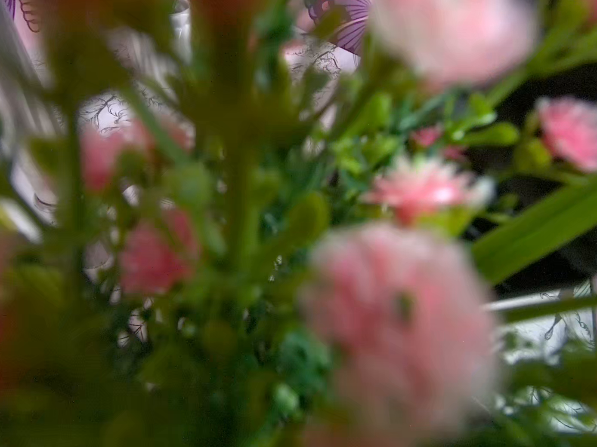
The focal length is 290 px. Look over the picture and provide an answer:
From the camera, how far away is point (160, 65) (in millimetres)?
54

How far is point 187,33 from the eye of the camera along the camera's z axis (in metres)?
0.051

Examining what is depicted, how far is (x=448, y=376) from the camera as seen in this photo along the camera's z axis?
51mm

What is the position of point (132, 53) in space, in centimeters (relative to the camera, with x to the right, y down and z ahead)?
(-3.1, -3.0, 5.3)

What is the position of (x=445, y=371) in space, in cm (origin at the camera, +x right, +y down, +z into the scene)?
(2.5, 2.4, 5.1)

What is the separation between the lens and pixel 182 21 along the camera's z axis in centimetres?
5.1

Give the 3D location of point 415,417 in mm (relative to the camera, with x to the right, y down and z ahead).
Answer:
(19, 30, 50)

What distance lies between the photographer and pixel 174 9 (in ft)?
0.161

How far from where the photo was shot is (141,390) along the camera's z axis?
6.2 centimetres

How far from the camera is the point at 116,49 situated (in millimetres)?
52

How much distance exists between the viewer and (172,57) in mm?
52

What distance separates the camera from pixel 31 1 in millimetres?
43
